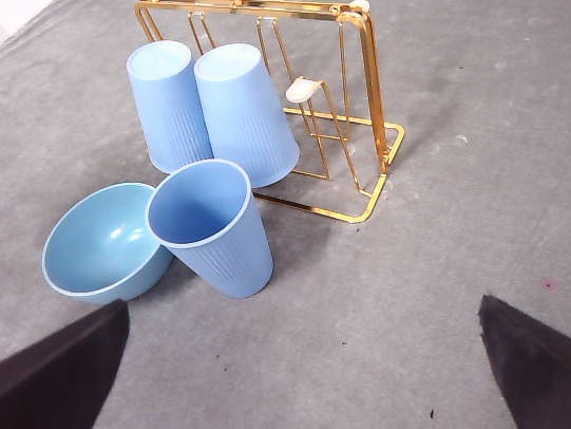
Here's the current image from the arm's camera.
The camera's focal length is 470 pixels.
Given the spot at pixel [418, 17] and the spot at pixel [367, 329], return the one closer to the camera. It's the spot at pixel [367, 329].
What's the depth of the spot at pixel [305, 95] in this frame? Approximately 13.6 inches.
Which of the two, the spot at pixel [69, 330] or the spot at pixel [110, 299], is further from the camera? I think the spot at pixel [110, 299].
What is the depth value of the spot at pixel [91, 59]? 29.3 inches from the camera.
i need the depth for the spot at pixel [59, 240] Looks like 17.8 inches.
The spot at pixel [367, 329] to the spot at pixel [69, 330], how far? Around 11.7 inches.
